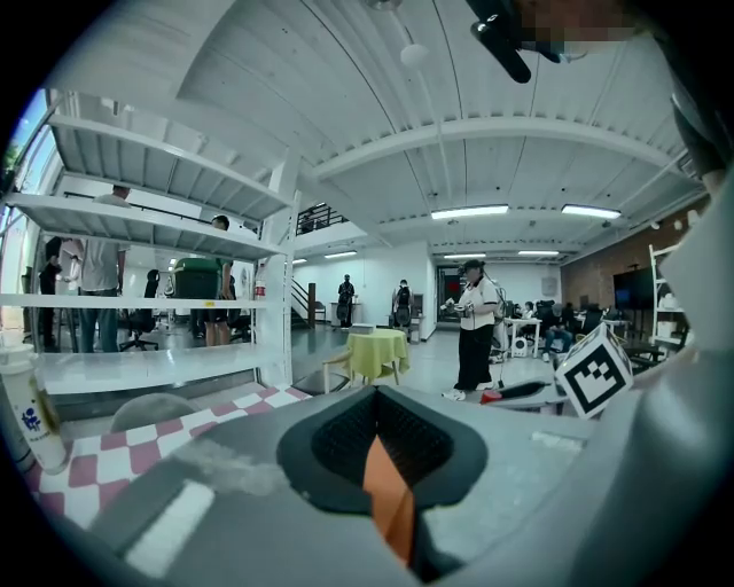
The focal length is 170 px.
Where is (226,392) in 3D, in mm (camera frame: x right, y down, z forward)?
(-1296, 862, 1165)

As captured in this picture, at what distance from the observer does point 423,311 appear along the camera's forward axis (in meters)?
4.36

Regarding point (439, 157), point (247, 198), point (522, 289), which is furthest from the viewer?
point (522, 289)

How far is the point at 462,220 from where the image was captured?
10.690ft

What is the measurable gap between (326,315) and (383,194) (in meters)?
3.94

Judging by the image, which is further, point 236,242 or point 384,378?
point 384,378

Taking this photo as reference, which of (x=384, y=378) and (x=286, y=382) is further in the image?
(x=384, y=378)

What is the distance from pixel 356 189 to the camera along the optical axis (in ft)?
8.42

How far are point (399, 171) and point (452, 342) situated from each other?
401.9 cm

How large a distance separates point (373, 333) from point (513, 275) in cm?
536.7

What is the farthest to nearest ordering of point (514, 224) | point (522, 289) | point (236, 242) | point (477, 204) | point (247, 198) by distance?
point (522, 289)
point (514, 224)
point (477, 204)
point (247, 198)
point (236, 242)

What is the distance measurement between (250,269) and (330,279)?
2417 millimetres

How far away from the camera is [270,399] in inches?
15.63

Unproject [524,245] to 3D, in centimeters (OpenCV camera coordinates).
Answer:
(426.2, -142.1, 375.9)

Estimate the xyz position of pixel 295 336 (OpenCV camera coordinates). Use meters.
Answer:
(-1.696, 0.890, 3.651)

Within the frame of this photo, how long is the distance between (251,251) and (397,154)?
6.499 feet

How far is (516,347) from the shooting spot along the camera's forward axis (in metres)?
2.78

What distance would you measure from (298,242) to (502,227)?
5.46m

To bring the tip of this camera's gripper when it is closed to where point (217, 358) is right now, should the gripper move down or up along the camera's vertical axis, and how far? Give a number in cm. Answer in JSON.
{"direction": "down", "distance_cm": 38.2}

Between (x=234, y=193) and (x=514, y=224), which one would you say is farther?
(x=514, y=224)

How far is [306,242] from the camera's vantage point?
185.66 inches

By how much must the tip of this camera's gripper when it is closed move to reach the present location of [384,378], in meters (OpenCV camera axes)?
(0.179, 1.054, 2.088)

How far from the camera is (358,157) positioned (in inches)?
65.46

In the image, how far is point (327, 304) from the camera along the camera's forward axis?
550.5 cm

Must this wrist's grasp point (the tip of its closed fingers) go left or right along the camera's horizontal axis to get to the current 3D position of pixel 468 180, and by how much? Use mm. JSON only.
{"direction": "right", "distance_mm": 1428}

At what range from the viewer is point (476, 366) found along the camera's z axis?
172.7 cm

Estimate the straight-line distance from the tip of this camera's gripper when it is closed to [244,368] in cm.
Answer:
129.8
